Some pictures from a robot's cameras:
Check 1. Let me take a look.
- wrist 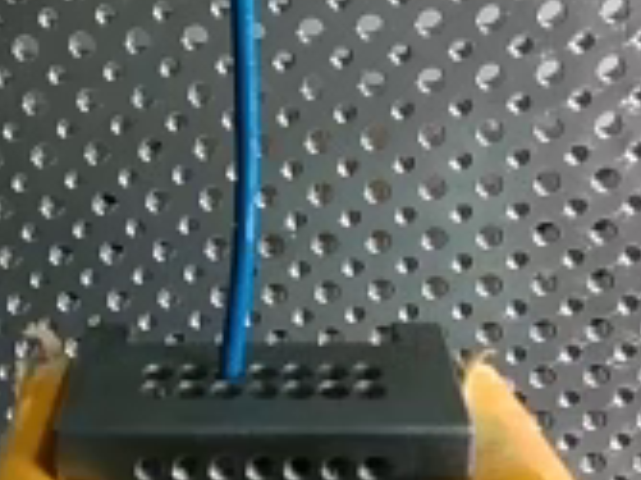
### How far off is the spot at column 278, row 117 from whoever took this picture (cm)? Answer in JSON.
{"result_cm": 41.0}

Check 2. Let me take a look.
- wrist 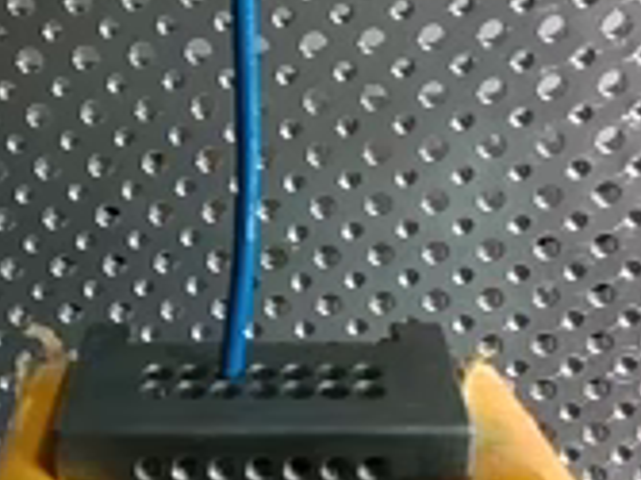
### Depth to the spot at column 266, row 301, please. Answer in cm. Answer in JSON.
{"result_cm": 43.9}

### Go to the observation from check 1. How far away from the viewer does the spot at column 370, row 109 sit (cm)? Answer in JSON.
{"result_cm": 40.6}

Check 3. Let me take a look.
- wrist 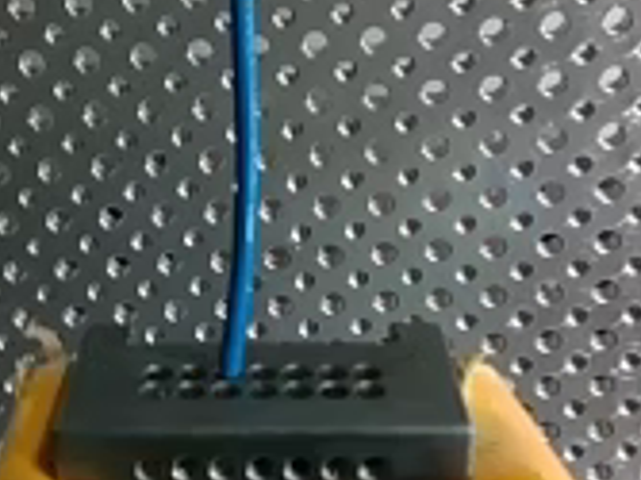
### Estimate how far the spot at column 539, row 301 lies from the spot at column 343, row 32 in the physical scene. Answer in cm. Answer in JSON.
{"result_cm": 12.7}

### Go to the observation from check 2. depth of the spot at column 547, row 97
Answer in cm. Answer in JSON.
{"result_cm": 40.5}

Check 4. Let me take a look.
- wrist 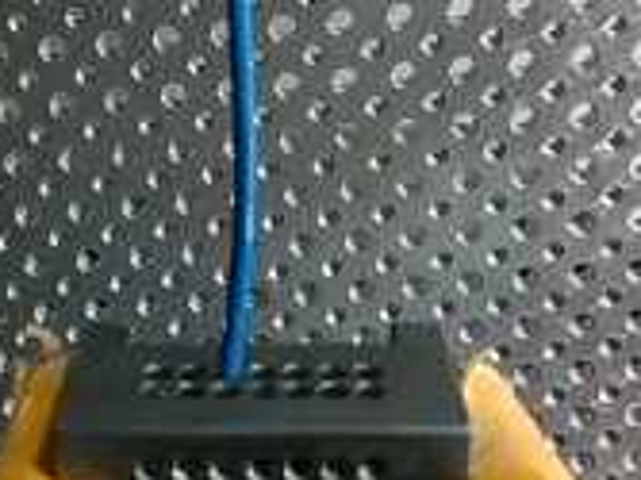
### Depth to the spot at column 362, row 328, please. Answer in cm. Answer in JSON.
{"result_cm": 43.7}

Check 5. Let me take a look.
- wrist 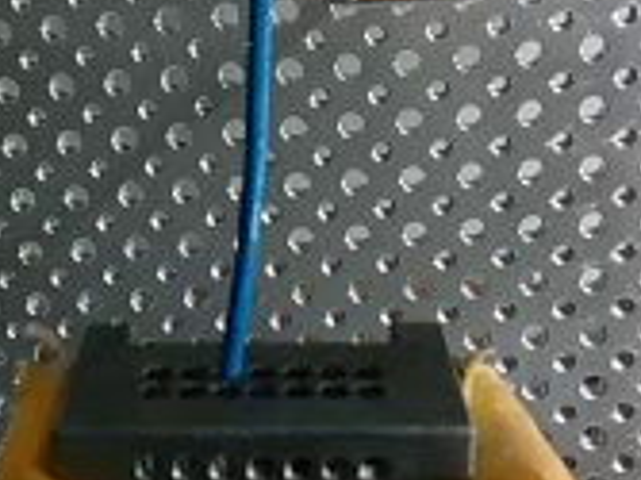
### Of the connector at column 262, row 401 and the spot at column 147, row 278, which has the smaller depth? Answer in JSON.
{"result": "connector at column 262, row 401"}

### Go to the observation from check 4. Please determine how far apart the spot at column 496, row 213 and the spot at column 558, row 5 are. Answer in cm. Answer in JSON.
{"result_cm": 7.5}

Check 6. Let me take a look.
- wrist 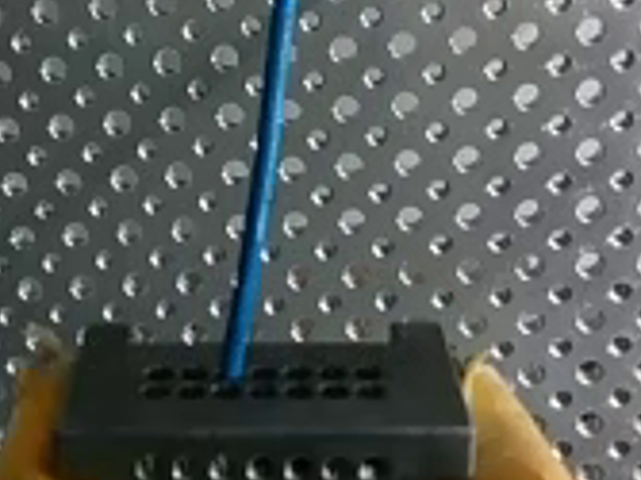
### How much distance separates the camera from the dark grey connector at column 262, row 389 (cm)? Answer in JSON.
{"result_cm": 12.2}

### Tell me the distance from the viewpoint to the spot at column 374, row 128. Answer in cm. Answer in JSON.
{"result_cm": 39.9}

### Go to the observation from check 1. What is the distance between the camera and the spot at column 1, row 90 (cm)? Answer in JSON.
{"result_cm": 40.5}

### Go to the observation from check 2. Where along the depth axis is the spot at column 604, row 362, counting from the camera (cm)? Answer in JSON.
{"result_cm": 44.7}

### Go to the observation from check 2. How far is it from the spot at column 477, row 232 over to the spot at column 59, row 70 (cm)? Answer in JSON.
{"result_cm": 16.1}

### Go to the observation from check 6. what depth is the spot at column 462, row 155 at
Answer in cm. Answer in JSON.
{"result_cm": 40.0}

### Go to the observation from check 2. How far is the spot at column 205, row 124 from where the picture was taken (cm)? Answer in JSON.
{"result_cm": 40.8}

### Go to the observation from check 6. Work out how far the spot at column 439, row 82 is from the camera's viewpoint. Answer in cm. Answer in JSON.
{"result_cm": 38.9}

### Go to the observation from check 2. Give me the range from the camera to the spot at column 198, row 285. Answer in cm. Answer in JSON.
{"result_cm": 43.9}

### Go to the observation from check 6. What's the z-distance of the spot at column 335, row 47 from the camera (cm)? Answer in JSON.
{"result_cm": 39.0}

